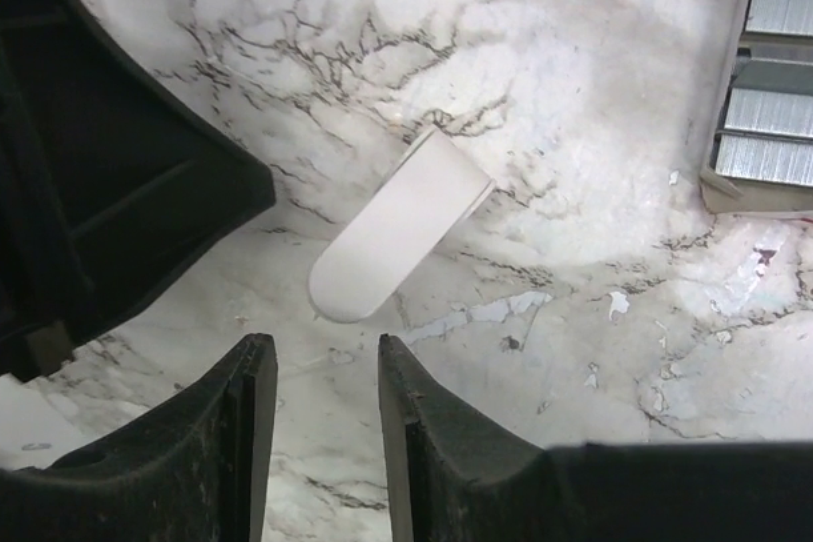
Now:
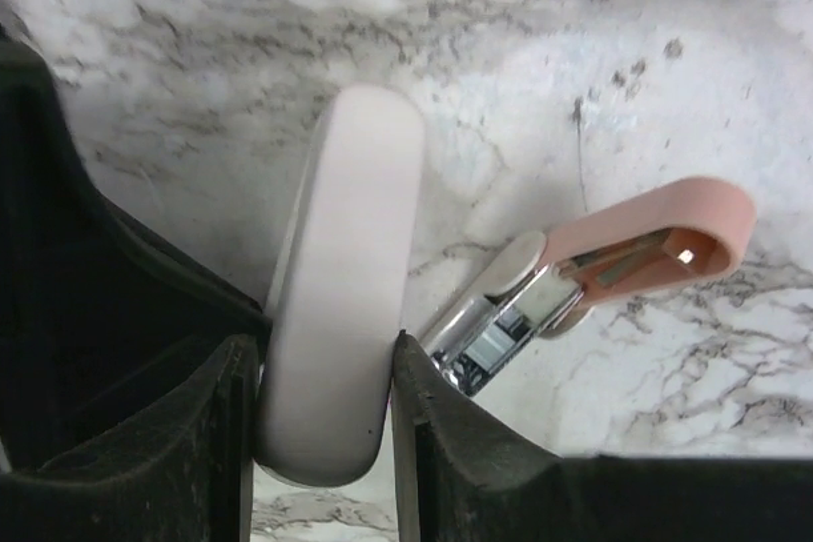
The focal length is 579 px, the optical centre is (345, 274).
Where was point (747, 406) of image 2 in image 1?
out of view
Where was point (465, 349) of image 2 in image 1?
out of view
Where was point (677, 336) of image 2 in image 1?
out of view
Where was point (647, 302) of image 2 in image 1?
out of view
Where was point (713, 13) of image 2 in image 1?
out of view
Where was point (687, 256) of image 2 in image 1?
out of view
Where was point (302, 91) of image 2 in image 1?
out of view
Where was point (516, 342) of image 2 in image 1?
out of view
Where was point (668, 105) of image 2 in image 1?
out of view
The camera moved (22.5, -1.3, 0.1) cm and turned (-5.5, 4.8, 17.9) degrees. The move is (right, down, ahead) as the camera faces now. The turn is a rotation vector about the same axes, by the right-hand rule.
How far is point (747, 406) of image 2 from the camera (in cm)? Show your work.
In image 1: out of view, so can't triangulate
Estimated depth ≈ 21.5 cm
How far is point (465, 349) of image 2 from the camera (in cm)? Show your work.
In image 1: out of view, so can't triangulate
Estimated depth ≈ 19.0 cm
